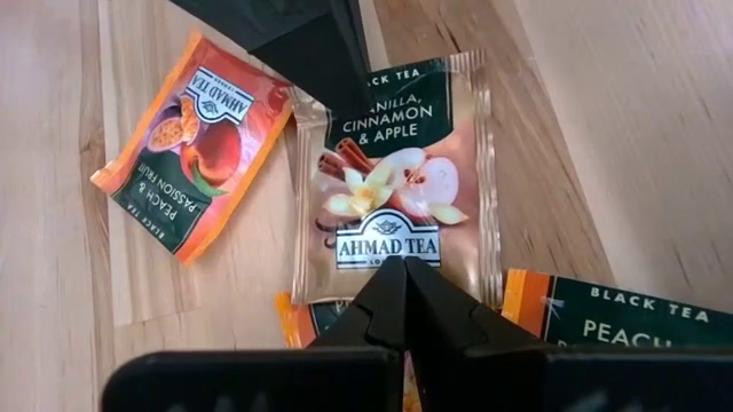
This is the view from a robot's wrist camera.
Q: From this photo, how wide is the orange tea sachet located at <179, 176>?
A: The orange tea sachet located at <179, 176>: about 0.075m.
Q: Estimate the distance that separates the orange tea sachet located at <179, 176> and the brand label located at <222, 101>.
A: Somewhere around 0.034m.
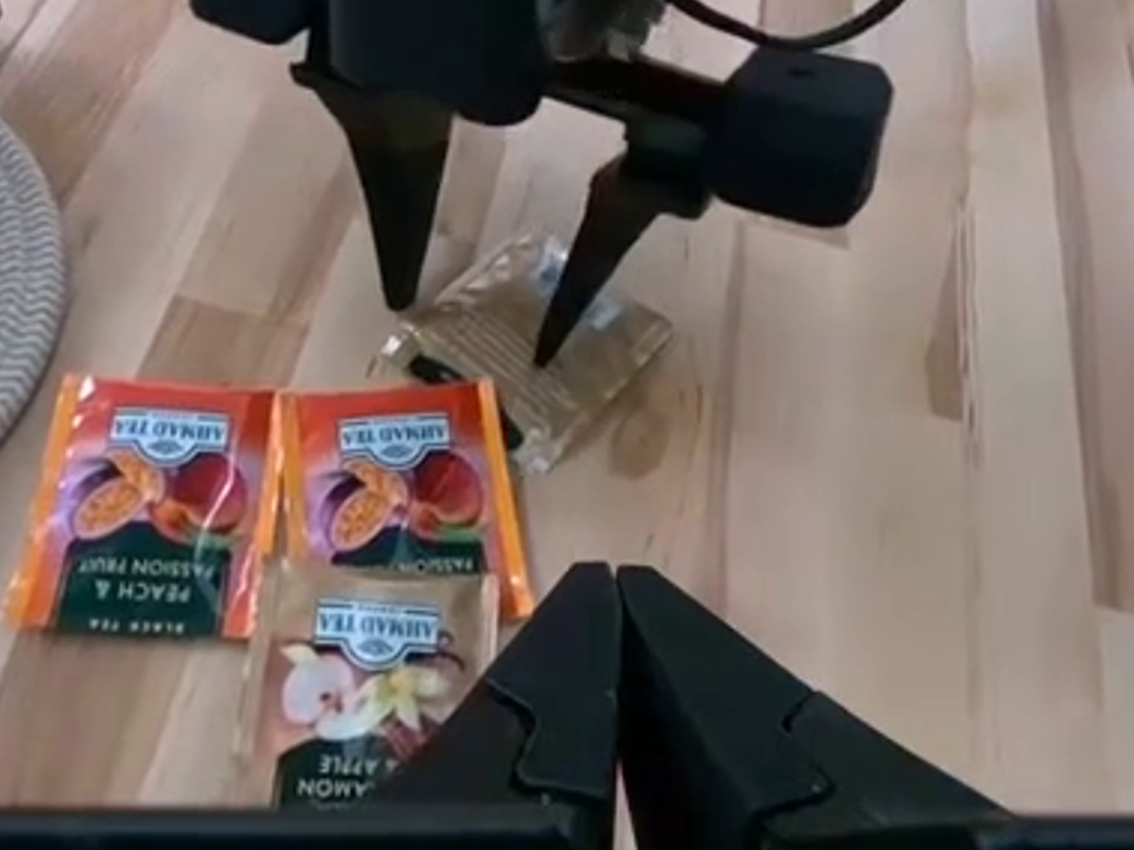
Q: From this photo, how wide is the red tea sachet located at <157, 498>?
A: The red tea sachet located at <157, 498>: about 0.064m.
Q: Estimate the distance that separates the gold-brown tea sachet located at <369, 650> and the red tea sachet located at <157, 498>.
A: Somewhere around 0.074m.
